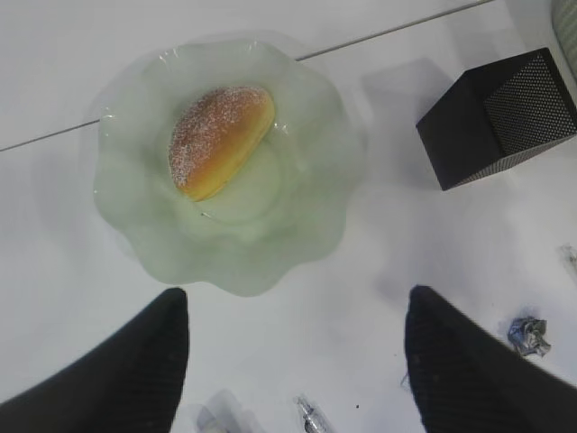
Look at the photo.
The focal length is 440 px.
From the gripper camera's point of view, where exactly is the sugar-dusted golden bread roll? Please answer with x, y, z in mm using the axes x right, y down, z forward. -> -53, -60, 358
